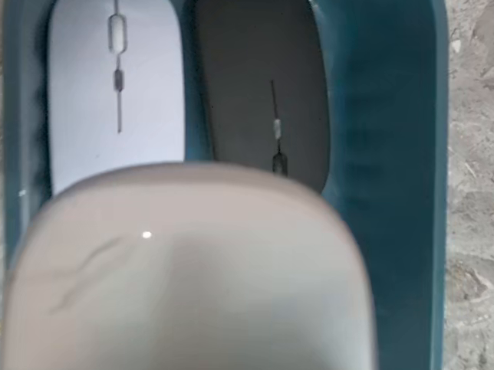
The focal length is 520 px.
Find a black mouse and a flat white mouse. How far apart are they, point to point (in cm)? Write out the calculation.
Black mouse: pixel (258, 80), depth ≈ 22.1 cm
Flat white mouse: pixel (116, 86), depth ≈ 20.8 cm
Gap across the image ≈ 5.9 cm
Depth gap = 22.1 − 20.8 = 1.3 cm
Straight-line distance = √(gap across the image² + depth gap²) = √(5.9² + 1.3²) = 6.0 cm
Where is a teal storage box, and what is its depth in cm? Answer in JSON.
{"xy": [419, 133], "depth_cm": 20.8}
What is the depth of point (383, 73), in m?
0.23
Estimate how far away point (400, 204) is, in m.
0.22
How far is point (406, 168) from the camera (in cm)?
21.6
